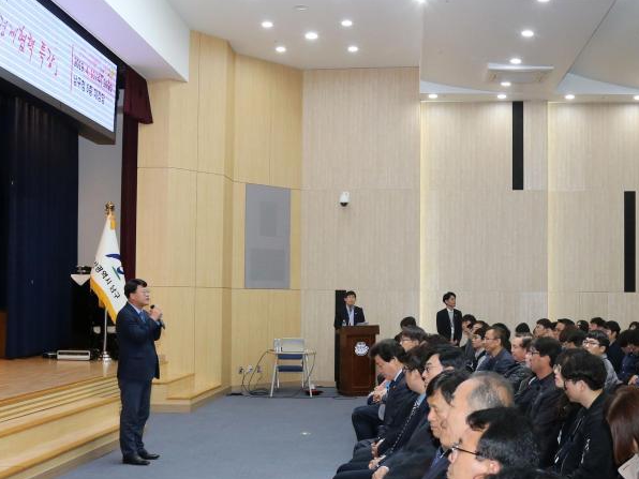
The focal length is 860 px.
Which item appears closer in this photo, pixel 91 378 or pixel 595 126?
pixel 91 378

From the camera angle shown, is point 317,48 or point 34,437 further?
point 317,48

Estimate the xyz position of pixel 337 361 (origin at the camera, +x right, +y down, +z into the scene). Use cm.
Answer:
(26, 175, 1223)

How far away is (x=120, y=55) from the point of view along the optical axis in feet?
33.5

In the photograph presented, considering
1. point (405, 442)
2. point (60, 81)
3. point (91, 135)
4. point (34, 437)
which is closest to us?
point (405, 442)

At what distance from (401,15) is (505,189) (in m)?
3.60

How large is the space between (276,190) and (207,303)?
89.5 inches

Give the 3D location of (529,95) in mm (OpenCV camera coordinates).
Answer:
(3152, -2150, 12892)

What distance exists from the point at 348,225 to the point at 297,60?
8.31ft

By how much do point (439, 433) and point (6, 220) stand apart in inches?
359

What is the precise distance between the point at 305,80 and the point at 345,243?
2576 mm

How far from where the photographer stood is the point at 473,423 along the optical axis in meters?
2.48

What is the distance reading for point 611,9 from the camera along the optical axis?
9155 mm

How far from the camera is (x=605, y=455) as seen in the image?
3395mm

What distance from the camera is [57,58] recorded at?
8311mm

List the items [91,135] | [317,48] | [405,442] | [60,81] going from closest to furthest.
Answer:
1. [405,442]
2. [60,81]
3. [91,135]
4. [317,48]

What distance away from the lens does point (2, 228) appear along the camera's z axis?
475 inches

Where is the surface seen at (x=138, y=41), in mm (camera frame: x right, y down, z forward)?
(-1944, -2138, 9582)

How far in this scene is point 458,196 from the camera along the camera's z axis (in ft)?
43.3

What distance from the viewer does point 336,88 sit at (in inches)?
521

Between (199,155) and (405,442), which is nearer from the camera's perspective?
(405,442)

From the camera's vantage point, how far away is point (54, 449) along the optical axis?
21.5 ft

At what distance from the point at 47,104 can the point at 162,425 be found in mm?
3353
